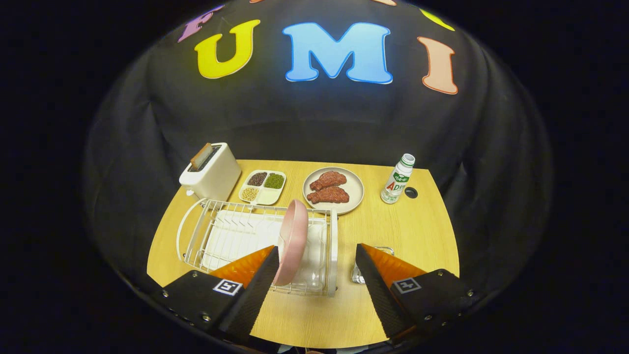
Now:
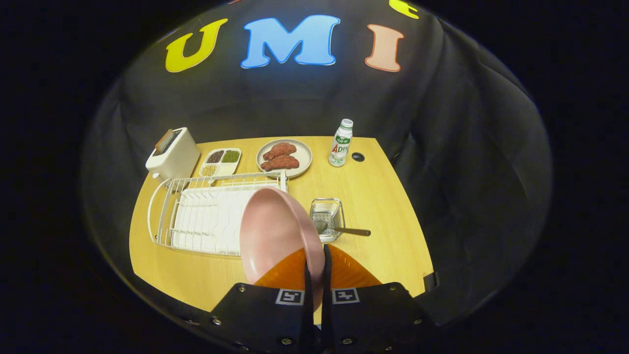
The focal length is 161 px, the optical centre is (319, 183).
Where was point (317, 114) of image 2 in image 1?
[371, 140]
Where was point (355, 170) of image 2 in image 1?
[407, 208]
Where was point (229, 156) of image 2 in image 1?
[273, 180]
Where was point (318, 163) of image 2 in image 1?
[369, 199]
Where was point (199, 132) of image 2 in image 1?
[240, 148]
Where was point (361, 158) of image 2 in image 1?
[414, 194]
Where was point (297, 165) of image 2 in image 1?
[346, 199]
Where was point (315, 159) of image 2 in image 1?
[367, 194]
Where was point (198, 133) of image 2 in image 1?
[239, 149]
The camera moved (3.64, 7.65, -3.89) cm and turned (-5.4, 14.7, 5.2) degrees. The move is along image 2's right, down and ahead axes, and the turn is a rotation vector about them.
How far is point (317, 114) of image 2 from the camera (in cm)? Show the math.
Match in image 1: (371, 140)
Lens distortion: too large to triangulate
Depth by eye ≈ 61.2 cm
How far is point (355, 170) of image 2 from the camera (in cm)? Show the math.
Match in image 1: (407, 208)
Lens distortion: too large to triangulate
Depth by eye ≈ 57.1 cm
